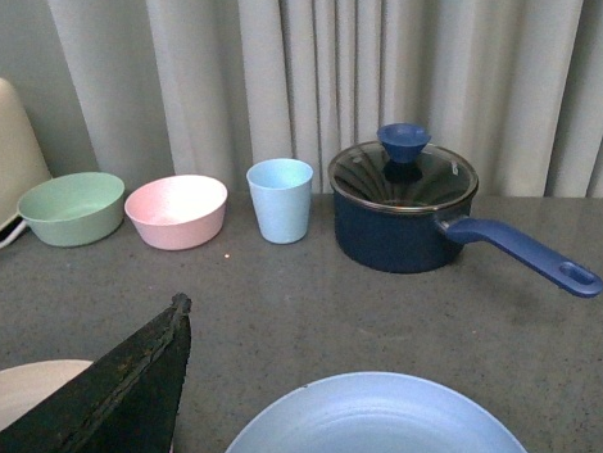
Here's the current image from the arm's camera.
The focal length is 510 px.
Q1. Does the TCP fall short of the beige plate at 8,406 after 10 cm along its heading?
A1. yes

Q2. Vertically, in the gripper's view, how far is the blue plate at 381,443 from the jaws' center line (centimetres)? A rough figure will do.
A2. down 27 cm

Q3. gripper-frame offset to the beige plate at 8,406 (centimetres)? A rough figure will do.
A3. left 27 cm / down 26 cm / forward 18 cm

